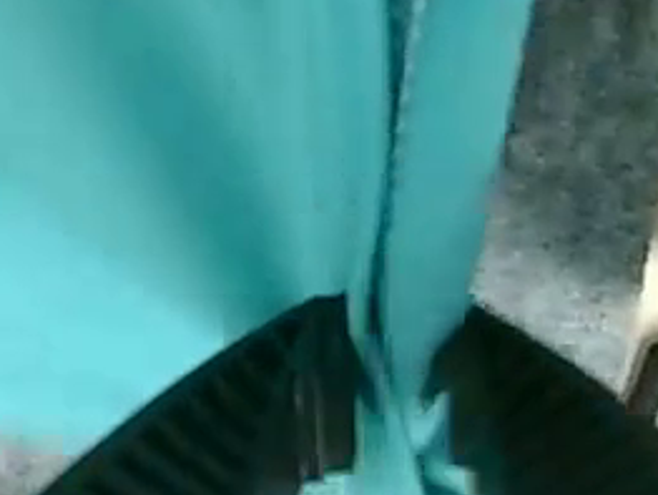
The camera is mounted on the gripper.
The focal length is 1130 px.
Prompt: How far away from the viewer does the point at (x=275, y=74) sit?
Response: ~14.5cm

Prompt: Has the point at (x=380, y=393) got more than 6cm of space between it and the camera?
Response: yep

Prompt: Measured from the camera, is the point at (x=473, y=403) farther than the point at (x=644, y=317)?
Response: nope

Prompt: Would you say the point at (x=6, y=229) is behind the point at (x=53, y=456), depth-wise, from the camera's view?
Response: nope

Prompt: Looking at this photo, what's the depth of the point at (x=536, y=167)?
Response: ~18.0cm

